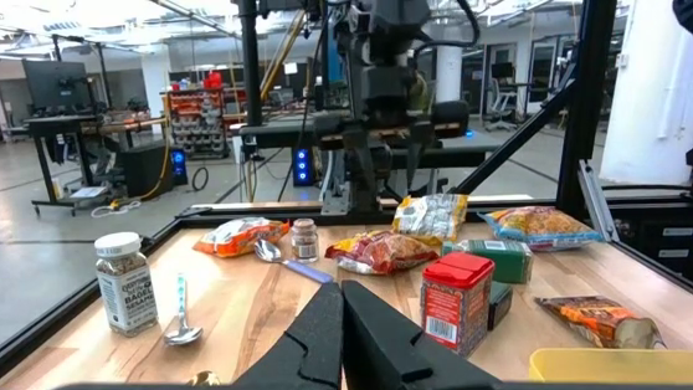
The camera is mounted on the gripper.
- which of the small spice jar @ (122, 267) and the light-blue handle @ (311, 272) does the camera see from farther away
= light-blue handle
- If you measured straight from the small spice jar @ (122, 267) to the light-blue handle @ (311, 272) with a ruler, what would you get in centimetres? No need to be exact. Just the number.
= 25
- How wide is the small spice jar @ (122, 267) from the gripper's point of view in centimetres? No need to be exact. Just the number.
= 5
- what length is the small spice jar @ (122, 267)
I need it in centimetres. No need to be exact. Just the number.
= 12
